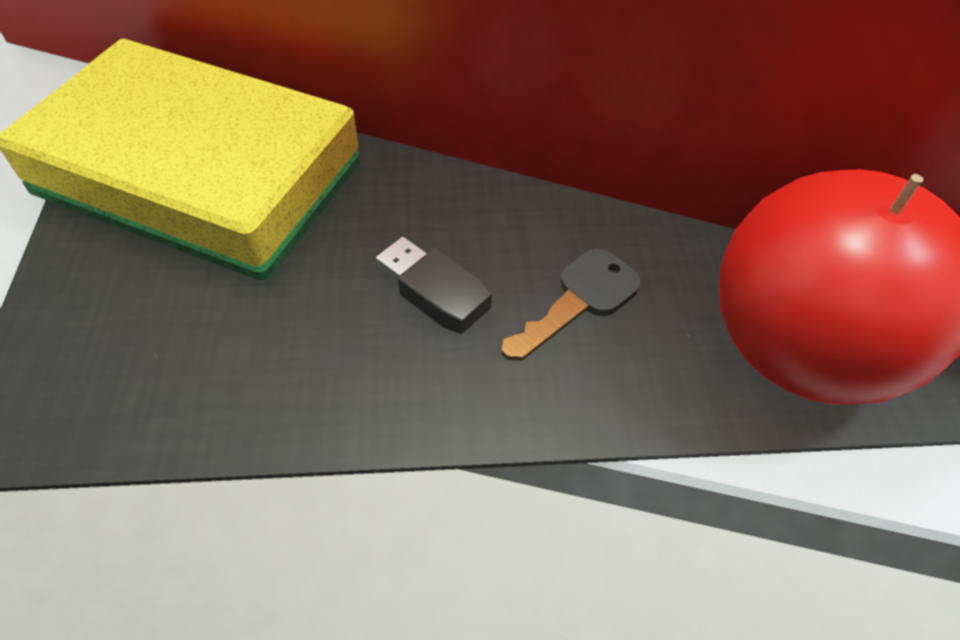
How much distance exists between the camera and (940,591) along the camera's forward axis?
3.321ft

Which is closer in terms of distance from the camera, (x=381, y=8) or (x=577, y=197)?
(x=381, y=8)

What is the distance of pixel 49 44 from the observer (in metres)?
0.289

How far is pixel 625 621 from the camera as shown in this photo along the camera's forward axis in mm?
979

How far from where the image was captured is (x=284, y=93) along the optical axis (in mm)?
243

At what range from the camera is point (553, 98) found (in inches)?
8.96

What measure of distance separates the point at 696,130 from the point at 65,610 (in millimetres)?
1081

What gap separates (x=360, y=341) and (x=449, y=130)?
0.087 metres

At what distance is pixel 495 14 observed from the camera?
0.212m

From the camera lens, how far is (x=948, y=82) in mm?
183

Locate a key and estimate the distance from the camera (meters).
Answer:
(579,297), 0.221 meters

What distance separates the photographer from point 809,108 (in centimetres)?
20.1

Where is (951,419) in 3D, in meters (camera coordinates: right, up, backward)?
(0.134, -0.028, -0.202)

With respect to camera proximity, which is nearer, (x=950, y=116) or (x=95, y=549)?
(x=950, y=116)

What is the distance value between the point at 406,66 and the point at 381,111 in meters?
0.024

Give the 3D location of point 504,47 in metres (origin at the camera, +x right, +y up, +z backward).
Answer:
(0.008, 0.084, -0.219)

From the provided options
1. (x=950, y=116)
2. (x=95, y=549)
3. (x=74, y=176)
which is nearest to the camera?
(x=950, y=116)

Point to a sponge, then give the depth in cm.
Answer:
(186, 155), 22.3 cm

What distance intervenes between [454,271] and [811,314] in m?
0.100
